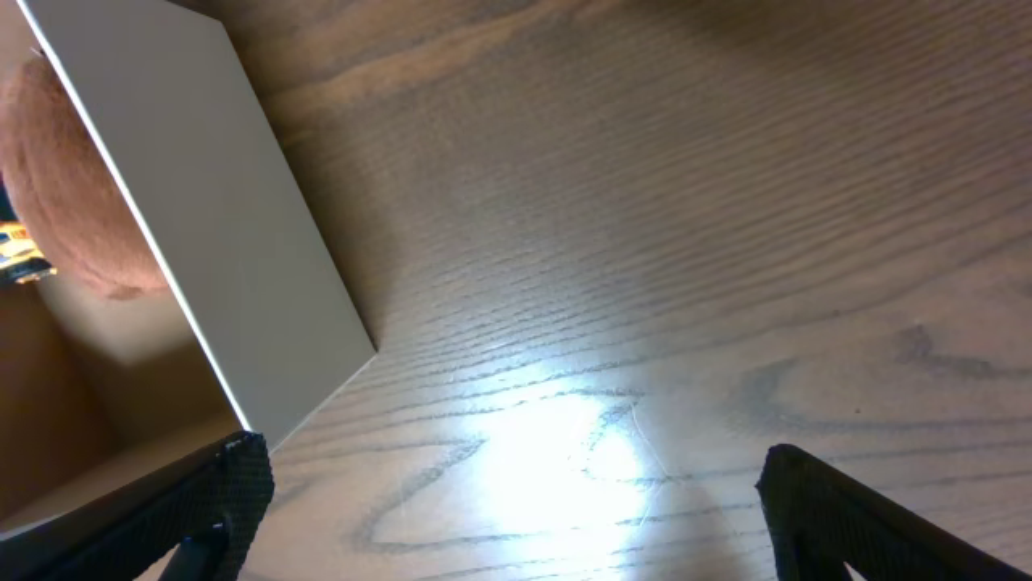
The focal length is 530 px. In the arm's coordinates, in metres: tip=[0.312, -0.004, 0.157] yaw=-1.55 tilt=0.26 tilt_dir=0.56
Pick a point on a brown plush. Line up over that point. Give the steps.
Brown plush: at (62, 191)
Where the gripper would land: (560, 289)
Offset right in the image: about -0.182 m
Offset up in the image: about 0.049 m
Image right, in the arm's axes = (cos(yaw), sin(yaw)) = (cos(-1.55), sin(-1.55)) = (0.021, -1.000)
Image up, in the arm's axes = (-sin(yaw), cos(yaw)) = (1.000, 0.021)
Move = offset right * image right + offset up * image up = -0.182 * (0.021, -1.000) + 0.049 * (1.000, 0.021) = (0.045, 0.183) m
Goal = tip + move = (0.312, -0.004) + (0.045, 0.183) = (0.357, 0.179) m
Distance to move = sqrt(0.045^2 + 0.183^2) = 0.188 m
Already lined up (within 0.02 m)? 0.188 >= 0.02, so no
